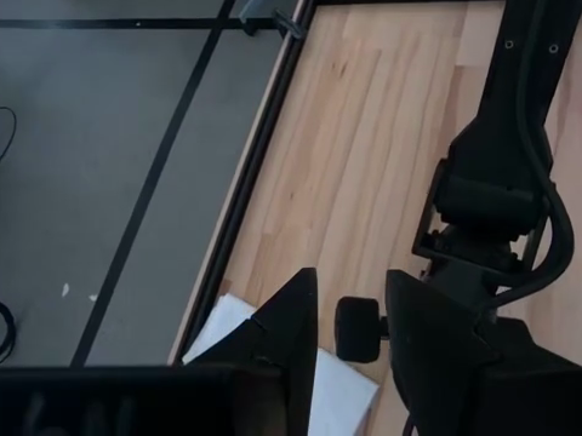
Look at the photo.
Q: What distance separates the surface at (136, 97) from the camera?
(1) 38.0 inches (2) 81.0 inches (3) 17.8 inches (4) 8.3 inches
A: 2
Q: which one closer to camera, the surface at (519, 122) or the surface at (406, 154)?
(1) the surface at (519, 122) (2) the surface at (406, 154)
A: 1
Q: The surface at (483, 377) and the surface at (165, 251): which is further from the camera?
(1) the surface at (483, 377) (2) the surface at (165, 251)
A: 2
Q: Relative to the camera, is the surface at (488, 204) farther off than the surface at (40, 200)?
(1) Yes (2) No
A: 2
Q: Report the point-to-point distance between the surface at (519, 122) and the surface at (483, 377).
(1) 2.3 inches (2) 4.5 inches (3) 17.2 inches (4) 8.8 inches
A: 4
